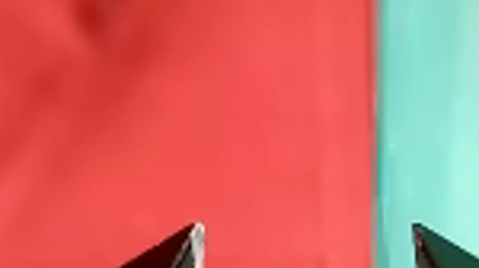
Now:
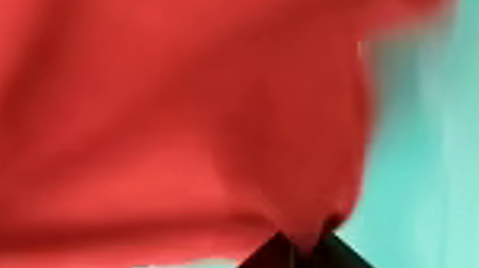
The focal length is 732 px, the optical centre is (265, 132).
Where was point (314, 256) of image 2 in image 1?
on the gripper
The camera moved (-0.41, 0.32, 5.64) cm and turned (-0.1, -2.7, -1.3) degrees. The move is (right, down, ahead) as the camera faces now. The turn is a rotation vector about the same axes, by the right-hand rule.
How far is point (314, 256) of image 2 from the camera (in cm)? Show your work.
In image 1: it moves with the camera, so can't triangulate
Estimated depth ~ 14.8 cm
